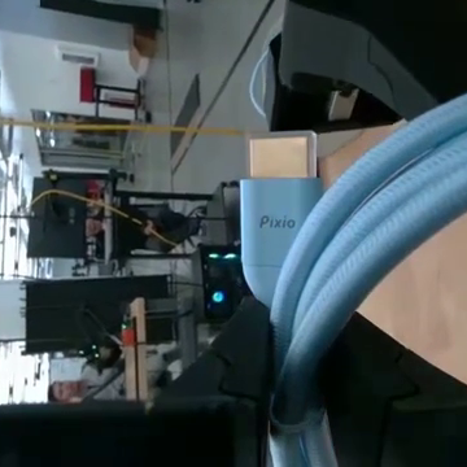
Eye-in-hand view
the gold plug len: 1.6 centimeters
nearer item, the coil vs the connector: The coil
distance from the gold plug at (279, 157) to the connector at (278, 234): 1.8 centimeters
